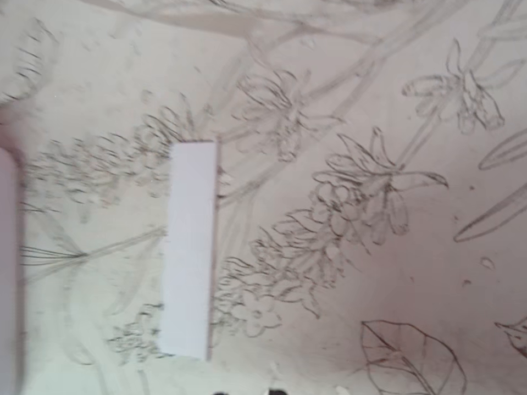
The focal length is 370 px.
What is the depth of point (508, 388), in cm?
14.1
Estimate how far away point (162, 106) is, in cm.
19.5
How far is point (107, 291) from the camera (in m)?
0.191
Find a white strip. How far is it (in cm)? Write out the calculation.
Position in the image: (192, 167)
Opposite edges: (162, 248), (213, 251)
Span in pixels = sqrt((213 - 162)^2 + (251 - 248)^2) = 51 px
Real span ≈ 2.6 cm
Depth = focal length * real span / span in pixels = 370 * 2.6 / 51 = 18.9 cm
